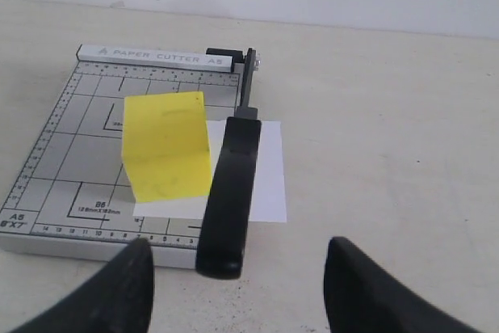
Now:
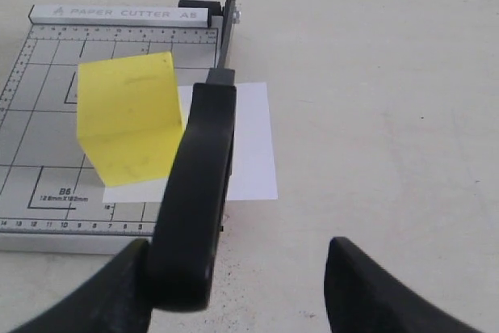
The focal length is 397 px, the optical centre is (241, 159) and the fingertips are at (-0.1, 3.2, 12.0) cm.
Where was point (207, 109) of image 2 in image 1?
[237, 137]
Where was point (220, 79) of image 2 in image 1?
[245, 115]
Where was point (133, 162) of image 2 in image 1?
[163, 181]
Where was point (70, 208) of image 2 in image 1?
[104, 219]
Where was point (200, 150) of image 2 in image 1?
[233, 167]
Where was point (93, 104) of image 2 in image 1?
[136, 130]
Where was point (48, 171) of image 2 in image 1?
[86, 186]
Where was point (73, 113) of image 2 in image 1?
[110, 138]
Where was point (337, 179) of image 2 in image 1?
[339, 209]
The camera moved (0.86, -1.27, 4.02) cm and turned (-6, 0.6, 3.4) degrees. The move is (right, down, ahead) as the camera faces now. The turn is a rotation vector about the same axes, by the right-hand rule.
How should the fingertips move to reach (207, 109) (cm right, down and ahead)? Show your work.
Match in image 1: (237, 137)
Lens distortion: small
Corrected for the turn = (237, 137) rotated by (6, -0.6, -3.4) degrees = (230, 95)
Shift in x = 230 - 207 = 23 px
Pixels from centre = 230 - 241 = -11 px
Depth = (focal length × move right - pixels from centre × move ahead) / shift = (397 × 0.86 - (-11) × 4.02) / 23 = (341.42 - (-44.22)) / 23 = 385.64 / 23 = 16.8 cm
Right of the camera = (x - centre x) × depth / focal length = (207 - 241) × 16.8 / 397 = -1.4 cm
Down from the camera = (y - centre y) × depth / focal length = (109 - 159) × 16.8 / 397 = -2.1 cm
From the fingertips = (right, down, depth) - fingertips = (-1.4, -2.1, 16.8) - (-0.1, 3.2, 12.0) = (-1.3, -5.3, 4.8) cm
Between the fingers? no
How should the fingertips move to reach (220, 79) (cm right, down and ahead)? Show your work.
Match in image 1: (245, 115)
Lens distortion: small
Corrected for the turn = (245, 115) rotated by (6, -0.6, -3.4) degrees = (237, 72)
Shift in x = 237 - 220 = 17 px
Pixels from centre = 237 - 241 = -4 px
Depth = (focal length × move right - pixels from centre × move ahead) / shift = (397 × 0.86 - (-4) × 4.02) / 17 = (341.42 - (-16.08)) / 17 = 357.5 / 17 = 21.0 cm
Right of the camera = (x - centre x) × depth / focal length = (220 - 241) × 21.0 / 397 = -1.1 cm
Down from the camera = (y - centre y) × depth / focal length = (79 - 159) × 21.0 / 397 = -4.2 cm
From the fingertips = (right, down, depth) - fingertips = (-1.1, -4.2, 21.0) - (-0.1, 3.2, 12.0) = (-1.0, -7.4, 9.0) cm
Between the fingers? no
